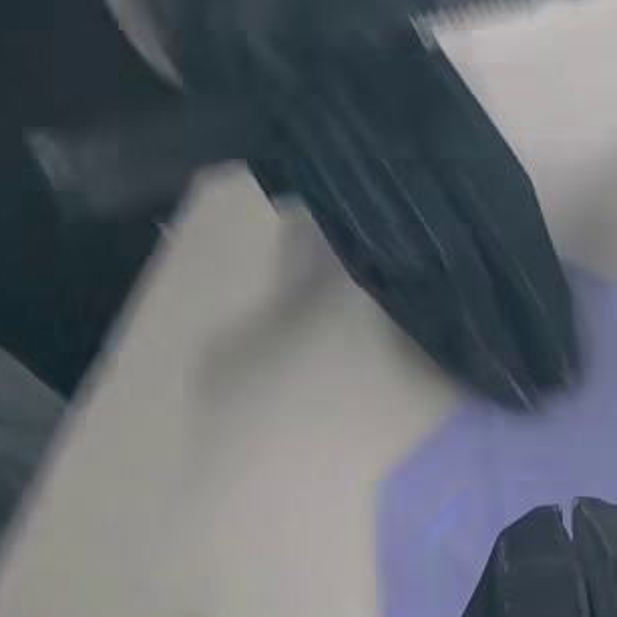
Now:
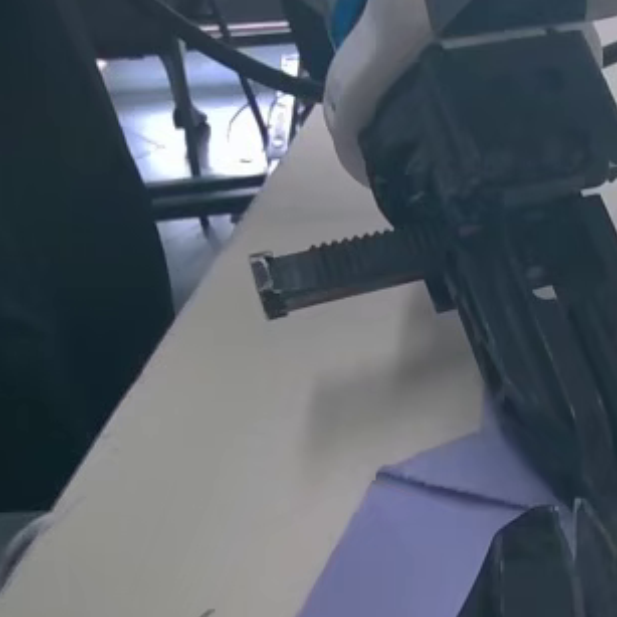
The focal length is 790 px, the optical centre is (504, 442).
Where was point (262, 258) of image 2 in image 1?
moved
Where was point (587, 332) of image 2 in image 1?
moved
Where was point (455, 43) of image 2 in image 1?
out of view
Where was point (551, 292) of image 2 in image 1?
moved
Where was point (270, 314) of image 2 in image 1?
moved
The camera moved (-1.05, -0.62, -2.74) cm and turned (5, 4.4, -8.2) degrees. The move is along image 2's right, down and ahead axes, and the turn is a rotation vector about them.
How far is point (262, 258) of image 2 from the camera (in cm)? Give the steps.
Same point in image 1: it moved, so can't triangulate
Estimated depth ≈ 16.6 cm
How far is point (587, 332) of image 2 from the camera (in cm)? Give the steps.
Same point in image 1: it moved, so can't triangulate
Estimated depth ≈ 15.8 cm
